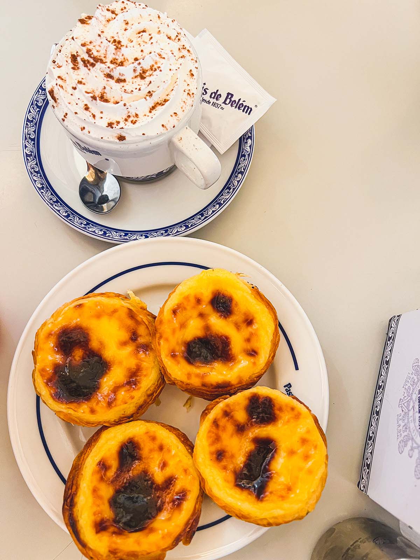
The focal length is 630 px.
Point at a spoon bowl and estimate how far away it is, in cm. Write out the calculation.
Location: (99, 190)
Edge pixels: (86, 162), (107, 212)
Apparent size = √((107 − 86)² + (212 − 162)²) = 54 px
Real size ≈ 3.4 cm
Distance from the camera = focal length × real size / apparent size = 630 × 3.4 / 54 = 39.7 cm
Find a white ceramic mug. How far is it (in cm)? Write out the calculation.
Location: (154, 151)
Edge pixels: (78, 152), (211, 151)
Apparent size = √((211 − 78)² + (152 − 151)²) = 133 px
Real size ≈ 7.3 cm
Distance from the camera = focal length × real size / apparent size = 630 × 7.3 / 133 = 34.6 cm
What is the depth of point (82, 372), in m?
0.351
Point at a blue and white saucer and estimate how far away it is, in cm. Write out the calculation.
Location: (136, 198)
Edge pixels: (25, 163), (225, 207)
Apparent size = √((225 − 25)² + (207 − 163)²) = 205 px
Real size ≈ 12.9 cm
Distance from the camera = focal length × real size / apparent size = 630 × 12.9 / 205 = 39.6 cm
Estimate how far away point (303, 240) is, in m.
0.427
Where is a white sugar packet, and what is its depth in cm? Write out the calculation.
Location: (227, 94)
Edge pixels: (206, 29), (237, 138)
Apparent size = √((237 − 206)² + (138 − 29)²) = 113 px
Real size ≈ 7.3 cm
Distance from the camera = focal length × real size / apparent size = 630 × 7.3 / 113 = 40.7 cm
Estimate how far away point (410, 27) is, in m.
0.455
